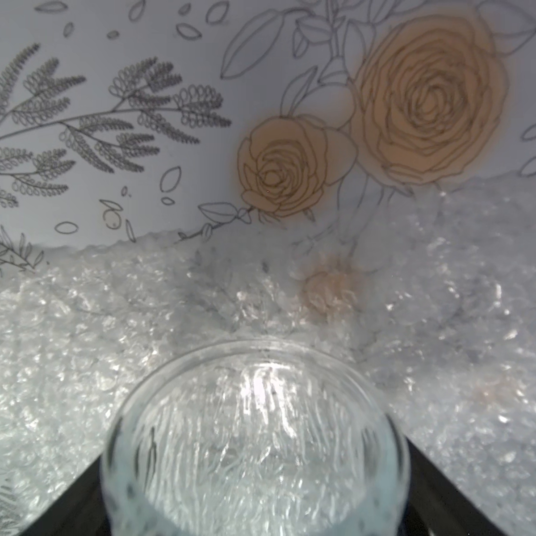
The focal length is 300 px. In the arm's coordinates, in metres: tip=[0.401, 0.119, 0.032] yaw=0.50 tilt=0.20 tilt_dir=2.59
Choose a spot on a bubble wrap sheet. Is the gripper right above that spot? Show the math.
Bubble wrap sheet: at (509, 326)
Going straight down, the gripper lands at: (262, 405)
Gap right in the image ≈ 0.080 m
Gap up in the image ≈ 0.033 m
Image right, in the arm's axes = (cos(yaw), sin(yaw)) = (cos(0.50), sin(0.50)) = (0.878, 0.479)
Image up, in the arm's axes = (-sin(yaw), cos(yaw)) = (-0.479, 0.878)
Move = gap right × image right + gap up × image up = 0.080 × (0.878, 0.479) + 0.033 × (-0.479, 0.878) = (0.054, 0.067) m
Goal = tip + move = (0.401, 0.119) + (0.054, 0.067) = (0.455, 0.186) m
Distance to move = √(0.054² + 0.067²) = 0.086 m
Lined up (within 0.02 m)? 0.086 ≥ 0.02, so no
